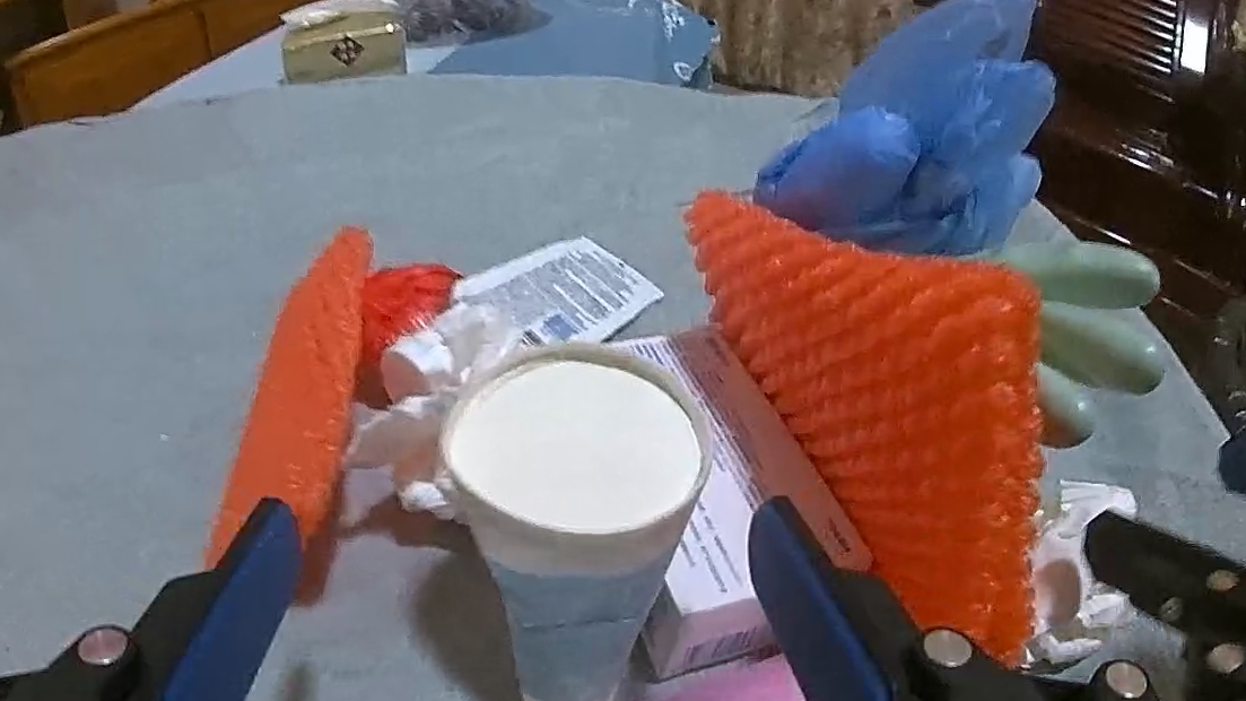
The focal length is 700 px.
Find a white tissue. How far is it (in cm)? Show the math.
Location: (428, 369)
Opposite edges: (397, 493), (470, 303)
Apparent size = √((470 − 397)² + (493 − 303)²) = 204 px
True size ≈ 5.7 cm
Distance from the camera = focal length × true size / apparent size = 700 × 5.7 / 204 = 19.6 cm
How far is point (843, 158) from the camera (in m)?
0.188
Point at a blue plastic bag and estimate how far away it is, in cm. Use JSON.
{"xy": [917, 164], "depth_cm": 17.8}
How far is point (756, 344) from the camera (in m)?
0.192
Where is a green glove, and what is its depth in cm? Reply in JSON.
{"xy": [1087, 282], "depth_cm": 13.4}
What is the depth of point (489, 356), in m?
0.191
